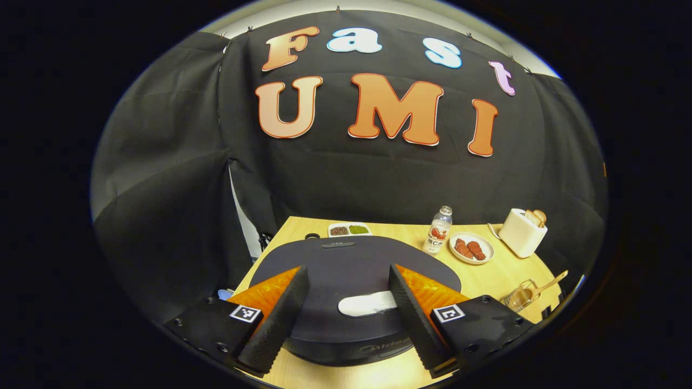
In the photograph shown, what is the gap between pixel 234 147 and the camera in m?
0.64

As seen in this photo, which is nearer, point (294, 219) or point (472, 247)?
point (472, 247)

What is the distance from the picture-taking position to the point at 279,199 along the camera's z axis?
2.513 ft

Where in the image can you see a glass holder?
(520, 297)

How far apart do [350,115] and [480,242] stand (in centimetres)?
74.4

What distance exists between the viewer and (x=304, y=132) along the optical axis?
576 mm

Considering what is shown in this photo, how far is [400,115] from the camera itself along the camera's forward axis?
526 mm

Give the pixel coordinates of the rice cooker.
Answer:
(346, 281)

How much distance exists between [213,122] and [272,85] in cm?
33.1

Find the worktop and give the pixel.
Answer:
(486, 275)

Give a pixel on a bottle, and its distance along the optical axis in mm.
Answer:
(438,230), 452 mm

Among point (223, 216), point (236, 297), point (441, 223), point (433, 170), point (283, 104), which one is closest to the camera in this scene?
point (236, 297)

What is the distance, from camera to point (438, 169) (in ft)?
2.01

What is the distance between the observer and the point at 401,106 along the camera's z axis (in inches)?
20.04

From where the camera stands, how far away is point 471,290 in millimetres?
320

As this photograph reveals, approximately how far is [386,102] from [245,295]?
2.128 ft

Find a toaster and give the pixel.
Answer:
(521, 232)

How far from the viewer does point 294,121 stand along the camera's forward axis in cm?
55.7

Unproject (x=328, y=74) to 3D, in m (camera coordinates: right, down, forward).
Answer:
(-0.060, -0.491, 0.463)

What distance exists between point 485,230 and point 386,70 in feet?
2.94

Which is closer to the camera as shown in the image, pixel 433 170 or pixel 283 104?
pixel 283 104

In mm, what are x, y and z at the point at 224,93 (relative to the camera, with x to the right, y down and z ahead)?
(-535, -514, 481)

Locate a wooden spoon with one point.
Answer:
(543, 286)
